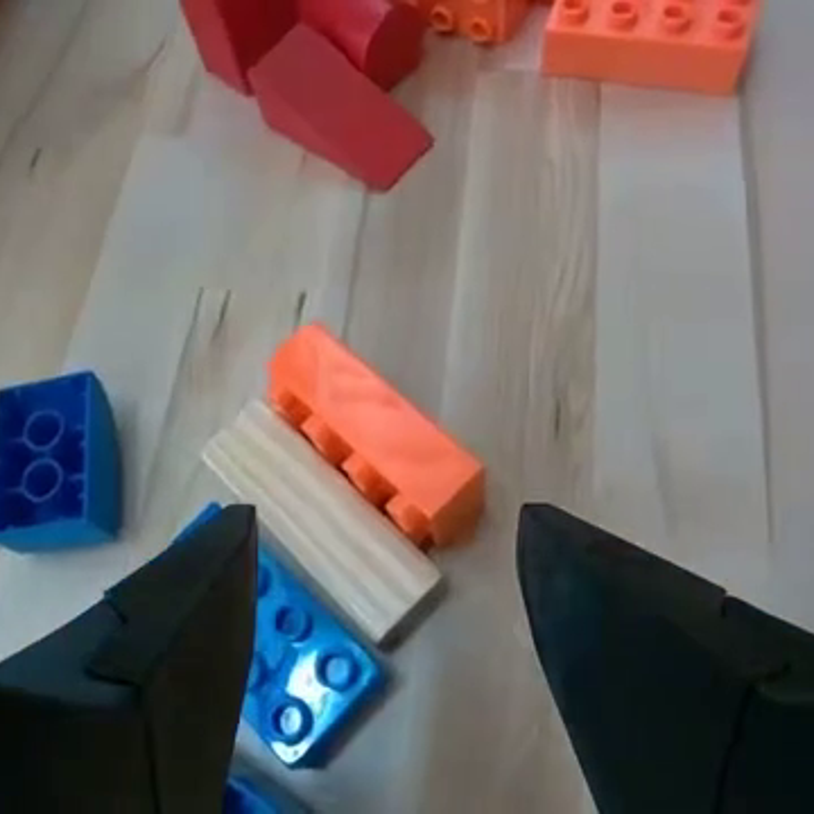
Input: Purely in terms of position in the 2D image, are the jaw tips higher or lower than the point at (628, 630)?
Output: higher
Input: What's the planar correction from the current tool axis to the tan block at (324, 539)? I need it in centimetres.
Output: left: 0.9 cm / down: 4.2 cm
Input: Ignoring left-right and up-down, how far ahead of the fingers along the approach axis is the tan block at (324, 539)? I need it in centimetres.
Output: 7.6 cm
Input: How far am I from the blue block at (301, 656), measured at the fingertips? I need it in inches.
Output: 3.3 in
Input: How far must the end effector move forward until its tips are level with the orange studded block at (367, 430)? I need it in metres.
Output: 0.079 m
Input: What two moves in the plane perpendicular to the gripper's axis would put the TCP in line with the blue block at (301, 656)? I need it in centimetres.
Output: left: 1.4 cm / down: 6.3 cm
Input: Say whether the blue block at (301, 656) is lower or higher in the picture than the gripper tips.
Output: lower
